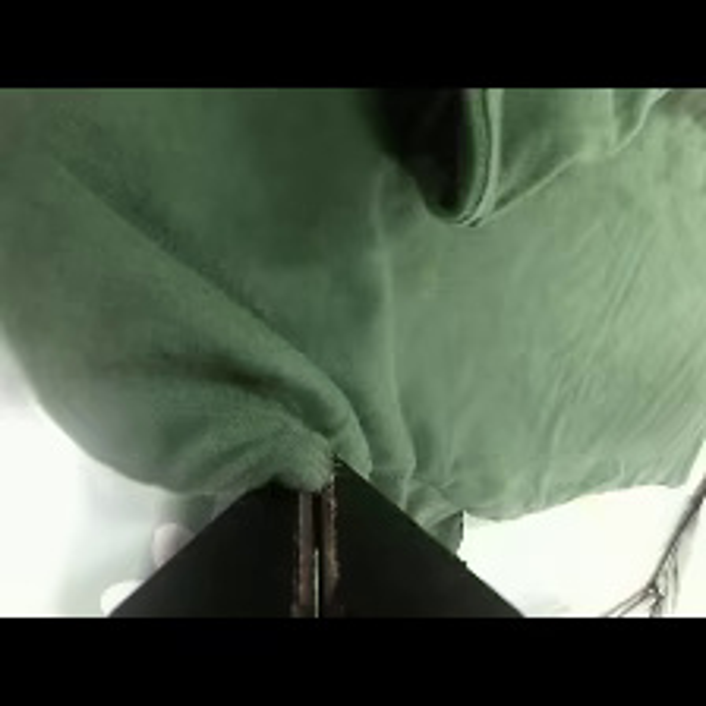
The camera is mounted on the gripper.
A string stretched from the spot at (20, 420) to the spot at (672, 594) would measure eighty-one centimetres.
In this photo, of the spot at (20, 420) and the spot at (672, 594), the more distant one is the spot at (672, 594).
